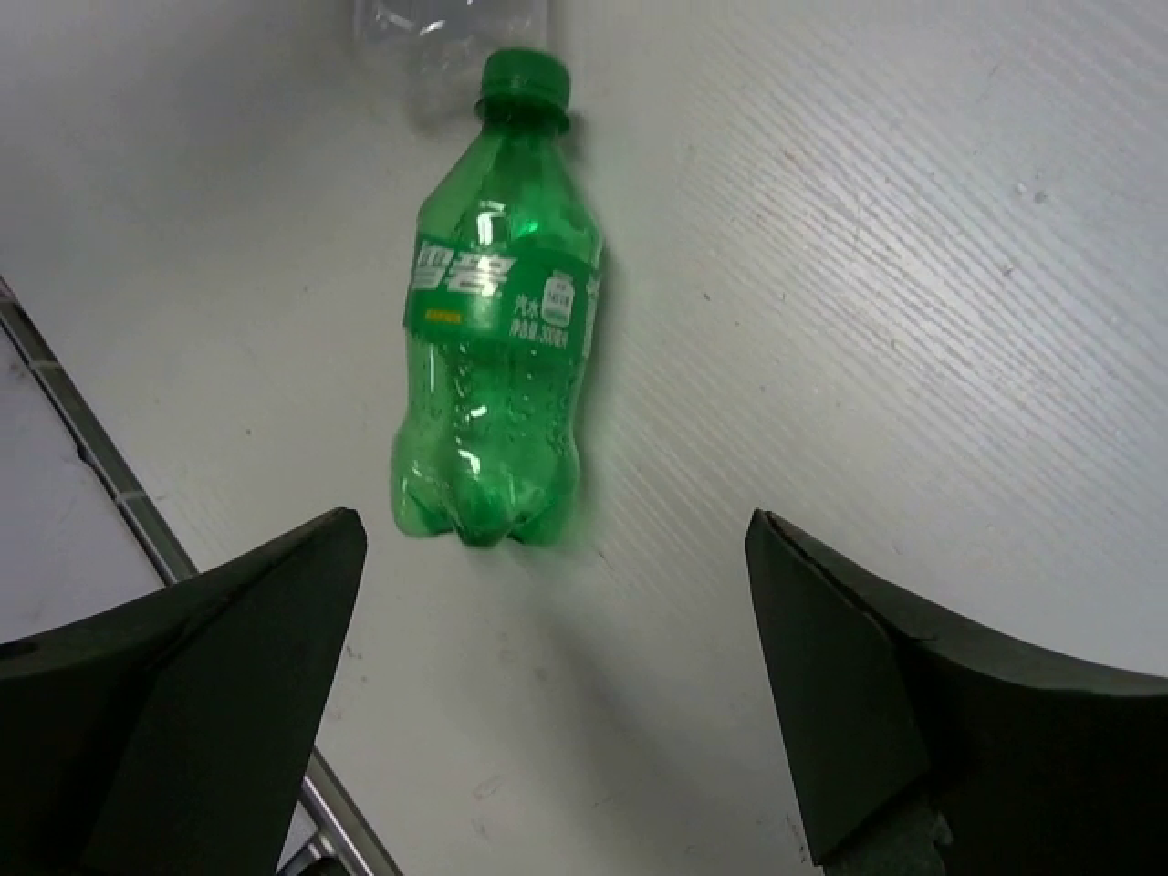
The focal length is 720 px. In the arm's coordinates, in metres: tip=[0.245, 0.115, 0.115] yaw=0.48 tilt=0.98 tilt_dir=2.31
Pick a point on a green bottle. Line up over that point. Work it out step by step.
Green bottle: pixel (500, 305)
Spot straight below the gripper: (673, 509)
Gap right in the image ≈ -0.038 m
Gap up in the image ≈ 0.061 m
Image right, in the arm's axes = (cos(yaw), sin(yaw)) = (cos(0.48), sin(0.48)) = (0.887, 0.462)
Image up, in the arm's axes = (-sin(yaw), cos(yaw)) = (-0.462, 0.887)
Move = gap right × image right + gap up × image up = -0.038 × (0.887, 0.462) + 0.061 × (-0.462, 0.887) = (-0.062, 0.037) m
Goal = tip + move = (0.245, 0.115) + (-0.062, 0.037) = (0.183, 0.152) m
Distance to move = √((-0.062)² + 0.037²) = 0.072 m
Lined up before moving (within 0.02 m)? 0.072 ≥ 0.02, so no
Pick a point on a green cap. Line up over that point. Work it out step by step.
Green cap: pixel (524, 73)
Spot straight below the gripper: (673, 509)
Gap right in the image ≈ -0.038 m
Gap up in the image ≈ 0.138 m
Image right, in the arm's axes = (cos(yaw), sin(yaw)) = (cos(0.48), sin(0.48)) = (0.887, 0.462)
Image up, in the arm's axes = (-sin(yaw), cos(yaw)) = (-0.462, 0.887)
Move = gap right × image right + gap up × image up = -0.038 × (0.887, 0.462) + 0.138 × (-0.462, 0.887) = (-0.097, 0.105) m
Goal = tip + move = (0.245, 0.115) + (-0.097, 0.105) = (0.148, 0.220) m
Distance to move = √((-0.097)² + 0.105²) = 0.143 m
Lined up before moving (within 0.02 m)? 0.143 ≥ 0.02, so no
